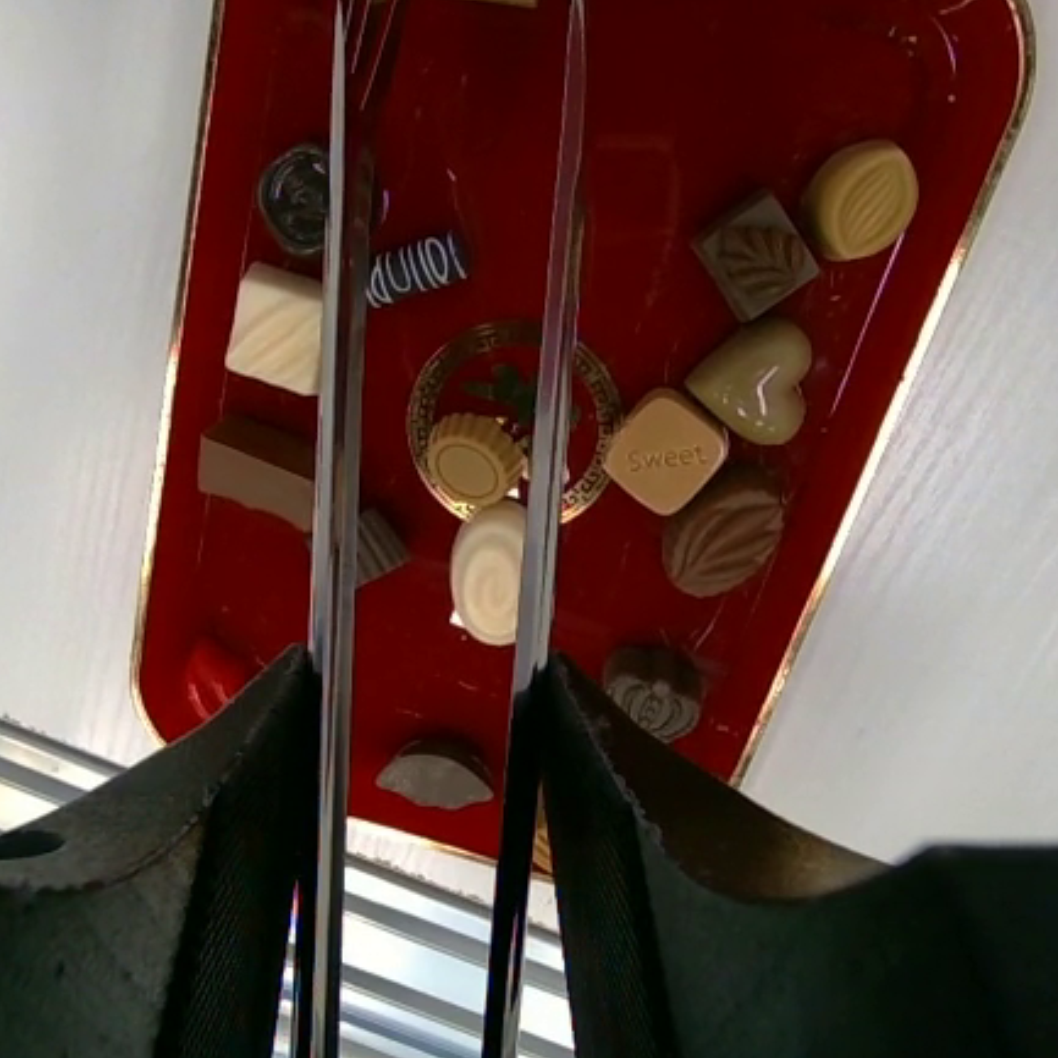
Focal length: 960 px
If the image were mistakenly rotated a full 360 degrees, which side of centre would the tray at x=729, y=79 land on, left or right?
Right.
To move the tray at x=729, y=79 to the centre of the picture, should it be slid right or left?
Left.
